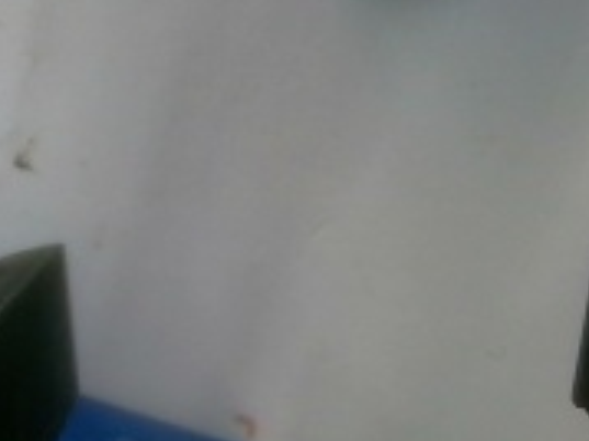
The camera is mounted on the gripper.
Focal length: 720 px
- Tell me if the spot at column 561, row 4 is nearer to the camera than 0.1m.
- No.
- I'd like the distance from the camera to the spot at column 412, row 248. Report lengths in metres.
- Approximately 0.270m.
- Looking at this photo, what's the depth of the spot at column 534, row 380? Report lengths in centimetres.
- Approximately 27.5cm.
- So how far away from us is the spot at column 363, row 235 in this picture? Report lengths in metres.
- Approximately 0.270m.
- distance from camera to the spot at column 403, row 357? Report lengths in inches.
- Approximately 10.9in.
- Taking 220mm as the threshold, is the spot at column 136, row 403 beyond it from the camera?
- Yes.
